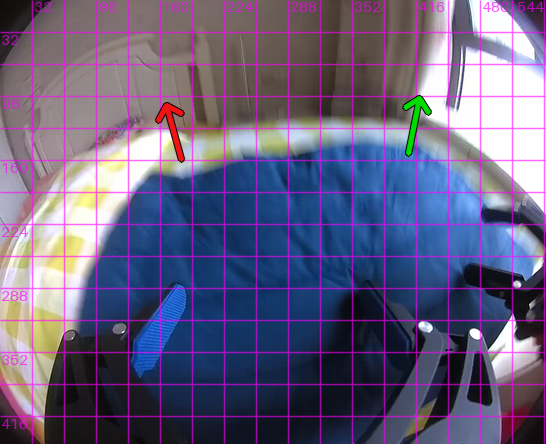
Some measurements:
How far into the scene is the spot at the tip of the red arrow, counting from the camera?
0.921 metres

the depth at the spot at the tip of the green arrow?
0.450 metres

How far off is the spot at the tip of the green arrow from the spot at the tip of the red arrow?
1.180 metres

